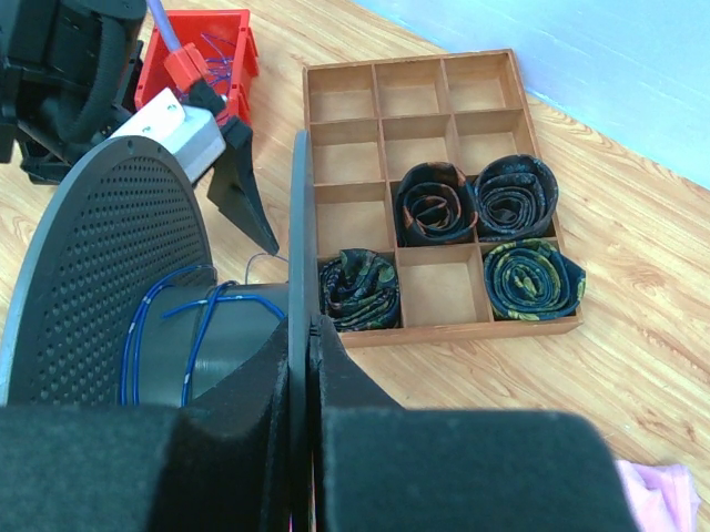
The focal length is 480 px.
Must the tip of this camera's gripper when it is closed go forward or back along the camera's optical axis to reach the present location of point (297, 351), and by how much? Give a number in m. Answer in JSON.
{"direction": "back", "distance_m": 0.045}

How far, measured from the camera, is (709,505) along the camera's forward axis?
1.495 ft

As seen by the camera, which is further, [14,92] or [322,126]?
[322,126]

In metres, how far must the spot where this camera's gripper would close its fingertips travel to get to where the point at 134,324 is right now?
0.060

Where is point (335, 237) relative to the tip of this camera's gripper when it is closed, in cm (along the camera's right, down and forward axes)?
(-0.9, -5.1, 40.4)

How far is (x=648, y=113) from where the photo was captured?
54.9 centimetres

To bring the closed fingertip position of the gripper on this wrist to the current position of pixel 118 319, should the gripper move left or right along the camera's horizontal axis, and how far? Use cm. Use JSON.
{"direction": "left", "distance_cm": 6.0}

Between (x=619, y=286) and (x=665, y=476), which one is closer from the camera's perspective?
(x=665, y=476)

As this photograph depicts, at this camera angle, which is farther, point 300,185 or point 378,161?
point 378,161

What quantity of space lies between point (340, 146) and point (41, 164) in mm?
359

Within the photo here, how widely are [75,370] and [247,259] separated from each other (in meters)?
0.427

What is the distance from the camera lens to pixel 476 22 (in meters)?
0.598

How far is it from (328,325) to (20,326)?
0.245 ft

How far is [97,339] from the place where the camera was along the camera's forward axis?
135 millimetres

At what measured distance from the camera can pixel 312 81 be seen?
0.606 meters

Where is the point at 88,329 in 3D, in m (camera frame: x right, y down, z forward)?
(-0.075, 0.018, 0.130)

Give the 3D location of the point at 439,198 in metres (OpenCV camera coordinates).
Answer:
(0.090, -0.072, 0.517)

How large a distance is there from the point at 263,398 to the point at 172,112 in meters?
0.221

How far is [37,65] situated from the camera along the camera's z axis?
0.872 feet

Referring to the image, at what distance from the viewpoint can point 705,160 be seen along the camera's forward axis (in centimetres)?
55.2

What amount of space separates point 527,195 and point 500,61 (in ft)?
0.636

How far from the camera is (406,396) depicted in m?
0.492

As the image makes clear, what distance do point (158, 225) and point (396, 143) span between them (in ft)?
1.517

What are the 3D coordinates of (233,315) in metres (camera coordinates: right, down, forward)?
(-0.043, 0.017, 0.165)

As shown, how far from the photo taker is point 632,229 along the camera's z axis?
55.7 cm

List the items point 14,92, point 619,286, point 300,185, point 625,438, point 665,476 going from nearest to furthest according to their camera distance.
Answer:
point 300,185 → point 14,92 → point 665,476 → point 625,438 → point 619,286

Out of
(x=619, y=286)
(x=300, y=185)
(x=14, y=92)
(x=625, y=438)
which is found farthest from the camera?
(x=619, y=286)
